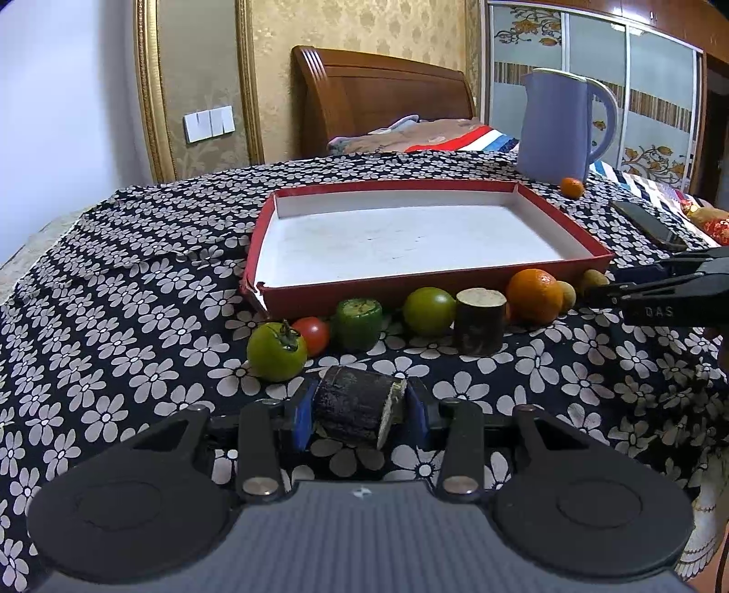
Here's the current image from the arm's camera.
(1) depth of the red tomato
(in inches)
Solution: 8 inches
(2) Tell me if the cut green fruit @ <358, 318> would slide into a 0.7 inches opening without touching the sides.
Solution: No
